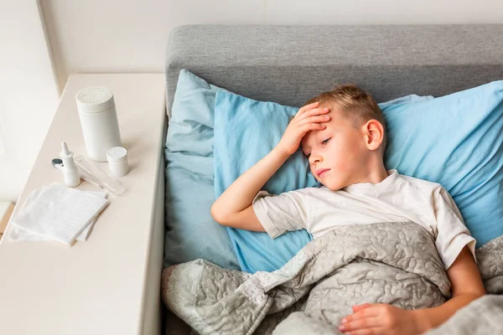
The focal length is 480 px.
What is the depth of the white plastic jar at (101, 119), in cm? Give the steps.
Opposite edges: (91, 86), (106, 161)
Real size ≈ 19.0 cm
Apparent size = √((106 - 91)² + (161 - 86)²) = 76 px
Depth = focal length · real size / apparent size = 480 · 19.0 / 76 = 120.0 cm
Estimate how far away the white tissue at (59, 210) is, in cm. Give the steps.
Opposite edges: (9, 237), (106, 194)
Real size ≈ 24.1 cm
Apparent size = √((106 - 9)² + (237 - 194)²) = 106 px
Depth = focal length · real size / apparent size = 480 · 24.1 / 106 = 109.1 cm
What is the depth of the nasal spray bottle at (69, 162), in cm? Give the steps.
Opposite edges: (64, 141), (73, 187)
Real size ≈ 11.4 cm
Apparent size = √((73 - 64)² + (187 - 141)²) = 47 px
Depth = focal length · real size / apparent size = 480 · 11.4 / 47 = 116.4 cm
